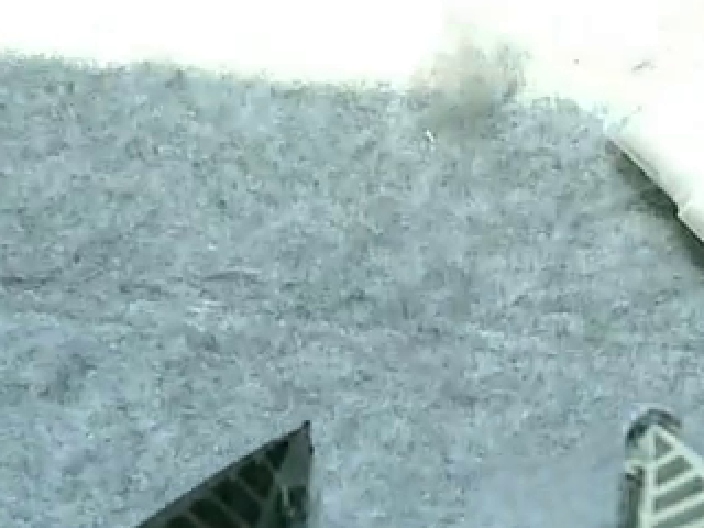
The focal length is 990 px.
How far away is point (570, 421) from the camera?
0.217 m

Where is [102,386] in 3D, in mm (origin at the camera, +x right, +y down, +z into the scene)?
(-59, 29, 231)

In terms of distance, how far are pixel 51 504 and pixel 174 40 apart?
4.47 inches

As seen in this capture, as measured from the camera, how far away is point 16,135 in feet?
0.794

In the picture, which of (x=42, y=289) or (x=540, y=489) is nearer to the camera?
(x=540, y=489)

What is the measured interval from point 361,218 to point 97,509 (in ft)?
0.299

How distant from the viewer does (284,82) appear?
236 mm

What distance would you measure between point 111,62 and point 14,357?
74mm

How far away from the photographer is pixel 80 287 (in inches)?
9.26

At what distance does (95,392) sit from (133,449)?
0.016 m

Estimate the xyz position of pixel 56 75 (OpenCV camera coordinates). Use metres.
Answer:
(-0.072, -0.046, 0.243)

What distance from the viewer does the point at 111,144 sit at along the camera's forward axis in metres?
0.239

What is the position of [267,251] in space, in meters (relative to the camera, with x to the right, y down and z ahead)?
(-0.020, -0.003, 0.231)

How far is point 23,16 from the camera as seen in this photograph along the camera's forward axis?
24.6 cm

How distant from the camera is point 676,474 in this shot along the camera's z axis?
11.9cm

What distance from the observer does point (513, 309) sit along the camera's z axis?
0.729 ft

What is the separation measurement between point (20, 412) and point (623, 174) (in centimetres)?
15.0

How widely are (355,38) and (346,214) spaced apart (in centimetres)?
4.2

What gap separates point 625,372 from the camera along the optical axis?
218 mm
